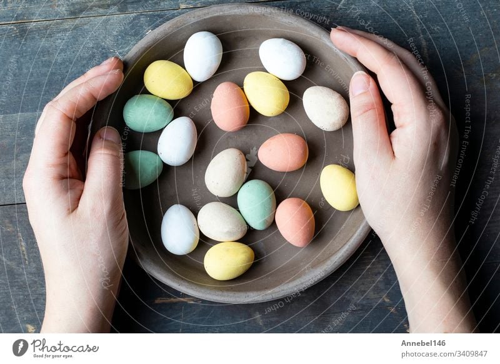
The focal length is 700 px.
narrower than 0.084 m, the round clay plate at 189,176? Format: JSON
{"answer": false}

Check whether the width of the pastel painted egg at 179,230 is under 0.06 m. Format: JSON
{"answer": true}

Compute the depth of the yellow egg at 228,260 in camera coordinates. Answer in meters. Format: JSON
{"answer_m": 0.461}

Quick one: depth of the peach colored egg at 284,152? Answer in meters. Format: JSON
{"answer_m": 0.462}

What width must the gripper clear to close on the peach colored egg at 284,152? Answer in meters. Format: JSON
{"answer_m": 0.025}

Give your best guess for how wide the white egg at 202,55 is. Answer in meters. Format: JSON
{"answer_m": 0.025}

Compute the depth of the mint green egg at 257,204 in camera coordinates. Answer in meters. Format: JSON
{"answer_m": 0.462}

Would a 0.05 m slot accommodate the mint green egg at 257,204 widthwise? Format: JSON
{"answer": true}

